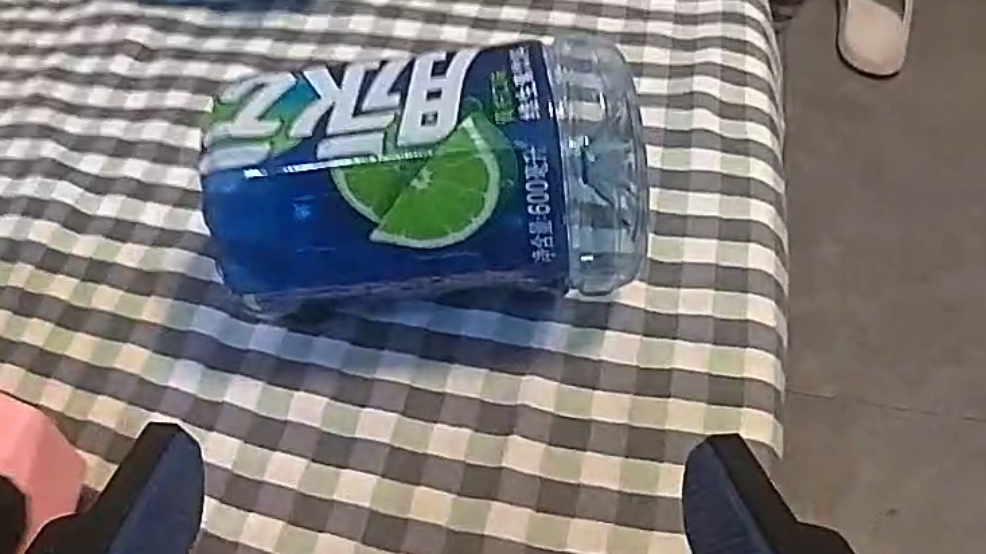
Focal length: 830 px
Q: How long is the blue bottle at x=443, y=171 in reality, in centimetres? A rough figure will do.
A: 11 cm
Q: I'd like to know the width of the blue bottle at x=443, y=171. Answer in centimetres. A rough figure will do.
A: 6 cm
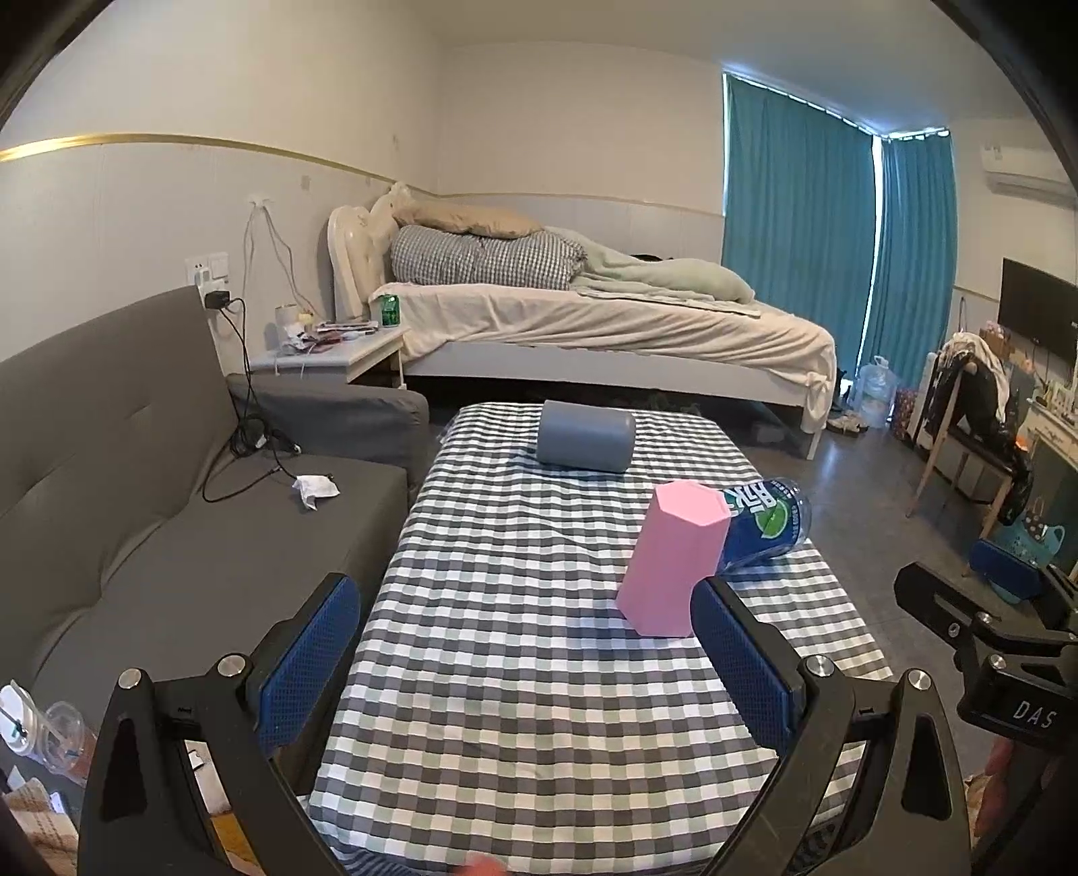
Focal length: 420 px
Q: How long is the grey cylinder at x=578, y=436 in reality, in centimetres? A rough figure will do.
A: 10 cm
Q: I'd like to know the width of the grey cylinder at x=578, y=436. Answer in centimetres. A rough figure will do.
A: 7 cm
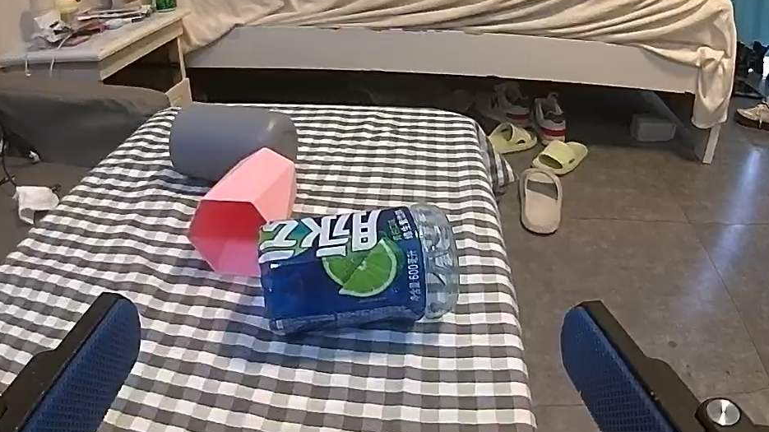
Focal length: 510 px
Q: How long is the bottle at x=364, y=267 in reality, in centimetres? A rough figure will do.
A: 11 cm
Q: I'd like to know the width of the bottle at x=364, y=267. Answer in centimetres. A rough figure will do.
A: 7 cm
